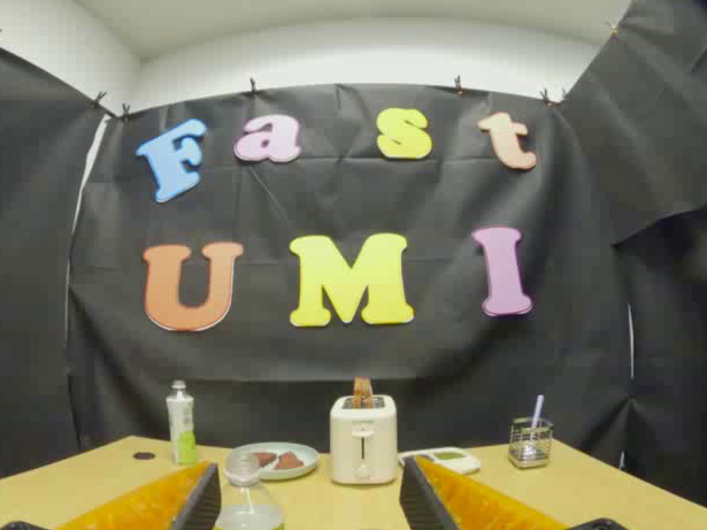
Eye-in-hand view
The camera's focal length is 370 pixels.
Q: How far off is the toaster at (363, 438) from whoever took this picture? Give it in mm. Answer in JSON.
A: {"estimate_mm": 579}
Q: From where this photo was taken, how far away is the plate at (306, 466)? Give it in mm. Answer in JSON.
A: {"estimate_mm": 606}
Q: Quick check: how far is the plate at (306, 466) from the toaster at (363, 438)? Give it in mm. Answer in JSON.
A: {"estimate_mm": 146}
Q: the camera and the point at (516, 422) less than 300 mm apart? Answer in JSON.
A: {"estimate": false}
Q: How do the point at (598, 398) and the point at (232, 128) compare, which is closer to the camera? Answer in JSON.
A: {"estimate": "point at (598, 398)"}
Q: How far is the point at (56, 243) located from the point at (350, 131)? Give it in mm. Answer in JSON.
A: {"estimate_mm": 996}
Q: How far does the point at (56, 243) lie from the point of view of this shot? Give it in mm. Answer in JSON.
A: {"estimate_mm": 842}
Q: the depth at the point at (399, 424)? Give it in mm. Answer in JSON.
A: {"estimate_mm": 864}
